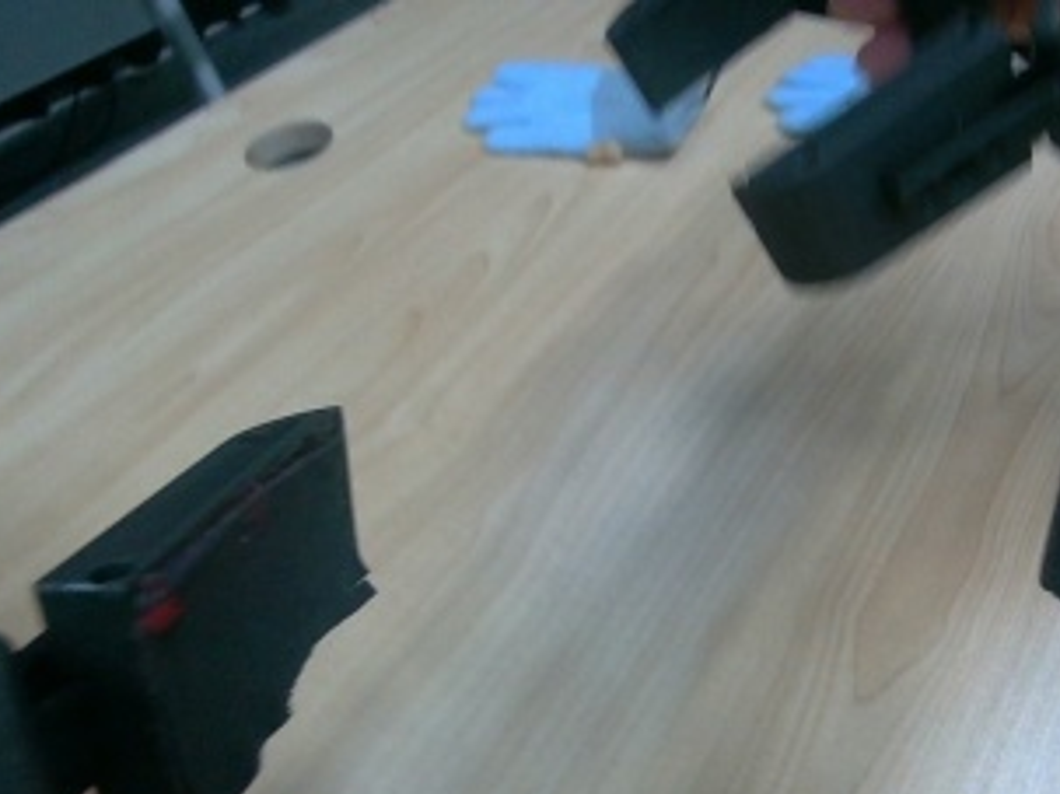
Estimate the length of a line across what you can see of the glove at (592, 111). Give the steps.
Real size ≈ 12.8 cm
Opposite edges: (470, 106), (698, 117)
Size in pixels = √((698 - 470)² + (117 - 106)²) = 228 px
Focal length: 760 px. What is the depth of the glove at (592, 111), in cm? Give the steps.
Distance from the camera = focal length × real size / size in pixels = 760 × 12.8 / 228 = 42.7 cm
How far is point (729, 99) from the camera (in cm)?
41.5
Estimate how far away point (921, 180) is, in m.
0.119
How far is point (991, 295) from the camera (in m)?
0.304
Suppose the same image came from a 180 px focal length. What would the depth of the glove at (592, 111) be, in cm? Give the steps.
Distance from the camera = focal length × real size / size in pixels = 180 × 12.8 / 228 = 10.1 cm
